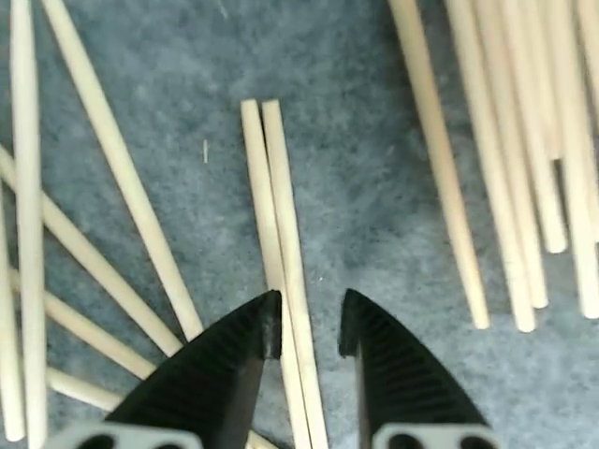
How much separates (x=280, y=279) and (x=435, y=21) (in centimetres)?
8.2

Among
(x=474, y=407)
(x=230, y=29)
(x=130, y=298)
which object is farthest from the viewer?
(x=130, y=298)

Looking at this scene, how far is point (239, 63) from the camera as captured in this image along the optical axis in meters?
0.109

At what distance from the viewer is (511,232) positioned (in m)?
0.122

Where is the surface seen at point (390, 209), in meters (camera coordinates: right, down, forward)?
(0.023, -0.005, 0.123)

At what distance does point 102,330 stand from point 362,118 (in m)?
0.105

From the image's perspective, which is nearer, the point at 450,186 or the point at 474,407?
the point at 474,407

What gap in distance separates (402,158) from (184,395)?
0.264 feet

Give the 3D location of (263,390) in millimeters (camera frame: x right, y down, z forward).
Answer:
(-16, 56, 142)

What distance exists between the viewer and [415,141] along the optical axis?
0.116 metres

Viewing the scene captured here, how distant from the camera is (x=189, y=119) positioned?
0.114m

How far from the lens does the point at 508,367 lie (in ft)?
0.468

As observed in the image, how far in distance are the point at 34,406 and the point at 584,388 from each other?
0.182 m

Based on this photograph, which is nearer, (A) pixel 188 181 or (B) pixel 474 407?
(B) pixel 474 407

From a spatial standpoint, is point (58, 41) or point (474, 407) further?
point (58, 41)

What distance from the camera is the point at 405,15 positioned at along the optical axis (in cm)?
10.3

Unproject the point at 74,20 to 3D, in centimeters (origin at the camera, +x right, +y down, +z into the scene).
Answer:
(-5.9, -5.1, 10.5)

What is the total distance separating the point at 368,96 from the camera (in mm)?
112

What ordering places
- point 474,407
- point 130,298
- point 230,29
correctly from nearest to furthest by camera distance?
point 474,407, point 230,29, point 130,298

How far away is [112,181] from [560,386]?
0.159 meters

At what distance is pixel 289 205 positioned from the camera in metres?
0.121

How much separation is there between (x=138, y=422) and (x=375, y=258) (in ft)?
0.252

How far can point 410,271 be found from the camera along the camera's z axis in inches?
5.12
